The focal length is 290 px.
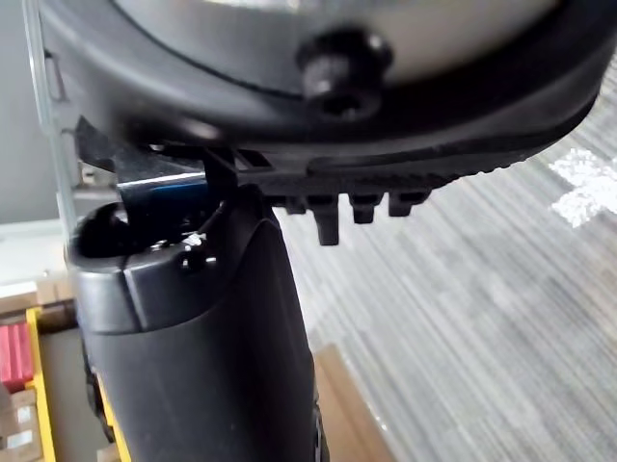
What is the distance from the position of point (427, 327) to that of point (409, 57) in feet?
2.483

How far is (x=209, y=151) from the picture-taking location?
6.3 centimetres

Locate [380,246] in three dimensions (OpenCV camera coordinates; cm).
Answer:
(18.8, 3.3, 83.7)

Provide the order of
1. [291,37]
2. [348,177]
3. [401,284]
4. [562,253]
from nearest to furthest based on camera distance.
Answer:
[291,37]
[348,177]
[562,253]
[401,284]

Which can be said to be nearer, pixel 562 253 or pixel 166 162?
pixel 166 162

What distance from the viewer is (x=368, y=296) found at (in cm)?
86.4

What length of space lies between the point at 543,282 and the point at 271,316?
664 mm

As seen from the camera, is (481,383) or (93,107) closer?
(93,107)

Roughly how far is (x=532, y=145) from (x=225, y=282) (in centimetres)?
7.9

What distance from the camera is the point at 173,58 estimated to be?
5.0cm

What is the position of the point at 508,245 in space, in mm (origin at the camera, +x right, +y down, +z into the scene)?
(392, 21, 592)

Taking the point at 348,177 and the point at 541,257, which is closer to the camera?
the point at 348,177

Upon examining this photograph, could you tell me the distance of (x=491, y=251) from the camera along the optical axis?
2.015ft

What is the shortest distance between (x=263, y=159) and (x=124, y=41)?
0.031 m

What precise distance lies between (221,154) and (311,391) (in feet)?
0.224

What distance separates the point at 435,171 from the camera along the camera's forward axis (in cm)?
7.9

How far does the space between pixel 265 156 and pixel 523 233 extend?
66.2cm

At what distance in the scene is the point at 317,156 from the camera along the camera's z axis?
2.57 inches

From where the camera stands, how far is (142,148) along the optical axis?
0.207ft

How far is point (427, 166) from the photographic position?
0.076 m

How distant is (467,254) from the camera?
0.648m

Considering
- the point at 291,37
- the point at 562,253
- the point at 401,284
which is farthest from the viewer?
the point at 401,284

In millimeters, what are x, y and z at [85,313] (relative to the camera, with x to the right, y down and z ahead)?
(-41, 14, 53)
